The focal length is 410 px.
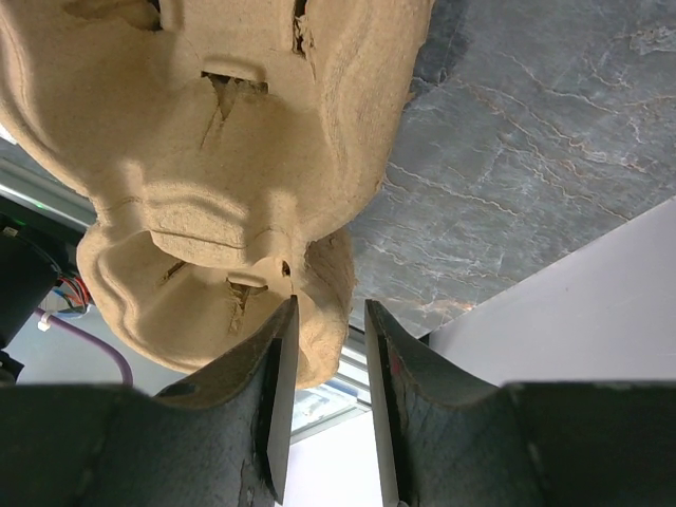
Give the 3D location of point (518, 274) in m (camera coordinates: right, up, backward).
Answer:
(0.100, -0.011, -0.227)

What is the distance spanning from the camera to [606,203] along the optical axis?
184 millimetres

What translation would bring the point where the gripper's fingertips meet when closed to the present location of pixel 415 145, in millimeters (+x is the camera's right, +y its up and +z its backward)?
(36, 68, -29)

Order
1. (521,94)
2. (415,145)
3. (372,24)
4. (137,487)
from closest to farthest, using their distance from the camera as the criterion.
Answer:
(137,487), (372,24), (521,94), (415,145)

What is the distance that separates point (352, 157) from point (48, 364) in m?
0.488

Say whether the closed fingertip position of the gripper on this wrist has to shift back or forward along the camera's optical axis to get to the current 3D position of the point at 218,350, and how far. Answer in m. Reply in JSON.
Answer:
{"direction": "forward", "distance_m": 0.052}

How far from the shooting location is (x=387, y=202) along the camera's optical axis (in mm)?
205

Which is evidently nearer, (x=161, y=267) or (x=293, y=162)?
(x=293, y=162)

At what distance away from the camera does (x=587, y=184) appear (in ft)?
0.586

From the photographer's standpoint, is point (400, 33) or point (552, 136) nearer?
point (400, 33)

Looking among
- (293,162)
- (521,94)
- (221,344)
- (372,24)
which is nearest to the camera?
(372,24)

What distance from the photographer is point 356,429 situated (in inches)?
15.87

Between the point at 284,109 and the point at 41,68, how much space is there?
65 mm

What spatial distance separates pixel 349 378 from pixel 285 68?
0.927 feet

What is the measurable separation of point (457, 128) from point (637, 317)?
141 mm

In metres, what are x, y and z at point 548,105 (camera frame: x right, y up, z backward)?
(0.081, 0.057, -0.156)

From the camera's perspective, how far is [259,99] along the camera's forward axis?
5.23 inches

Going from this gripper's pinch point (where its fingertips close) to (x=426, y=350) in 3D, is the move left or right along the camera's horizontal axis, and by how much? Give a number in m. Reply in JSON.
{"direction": "right", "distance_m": 0.024}

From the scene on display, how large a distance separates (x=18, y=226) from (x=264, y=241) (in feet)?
0.667

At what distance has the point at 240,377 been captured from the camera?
0.271 feet

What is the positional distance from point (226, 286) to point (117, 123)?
0.108 m

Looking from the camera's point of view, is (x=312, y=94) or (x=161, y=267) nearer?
(x=312, y=94)

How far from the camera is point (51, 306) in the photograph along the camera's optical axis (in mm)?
340

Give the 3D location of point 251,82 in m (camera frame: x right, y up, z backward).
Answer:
(-0.028, 0.056, -0.135)

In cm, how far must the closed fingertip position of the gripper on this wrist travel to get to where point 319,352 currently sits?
3.0

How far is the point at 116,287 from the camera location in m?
0.166

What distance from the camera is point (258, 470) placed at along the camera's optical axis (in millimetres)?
75
